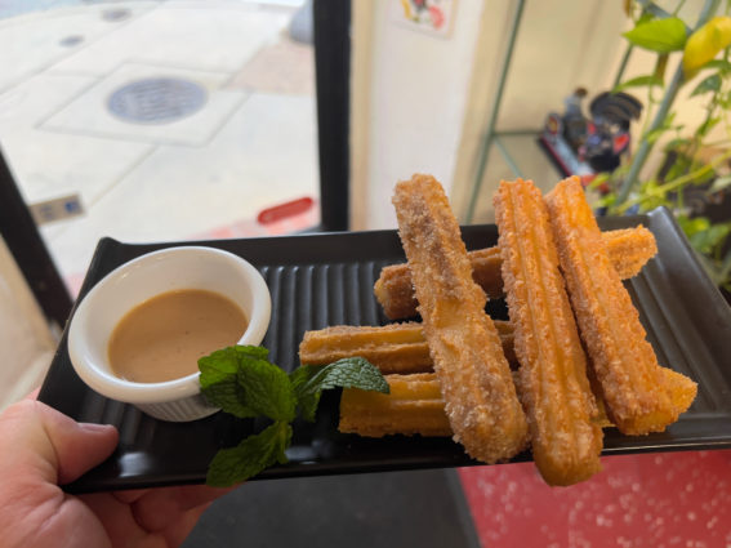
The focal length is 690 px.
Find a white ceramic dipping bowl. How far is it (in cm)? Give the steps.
Location: (146, 288)
Opposite edges: (81, 378), (246, 262)
Span in the image = √((246 − 81)² + (378 − 262)²) = 202 px
Physical span ≈ 7.3 cm
Distance from the camera = focal length × physical span ÷ span in the image = 690 × 7.3 ÷ 202 = 24.9 cm
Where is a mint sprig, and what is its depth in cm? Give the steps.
Location: (272, 401)
Opposite edges: (209, 464), (361, 357)
Span in the image = √((361 − 209)² + (464 − 357)²) = 186 px
Physical span ≈ 6.1 cm
Distance from the camera = focal length × physical span ÷ span in the image = 690 × 6.1 ÷ 186 = 22.6 cm
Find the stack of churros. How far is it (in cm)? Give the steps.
Location: (520, 357)
Opposite edges: (307, 334), (694, 384)
Span in the image = √((694 − 307)² + (384 − 334)²) = 390 px
Physical span ≈ 13.4 cm
Distance from the camera = focal length × physical span ÷ span in the image = 690 × 13.4 ÷ 390 = 23.7 cm
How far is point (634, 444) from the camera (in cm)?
23.3
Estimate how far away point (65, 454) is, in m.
0.224
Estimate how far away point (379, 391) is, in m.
0.225
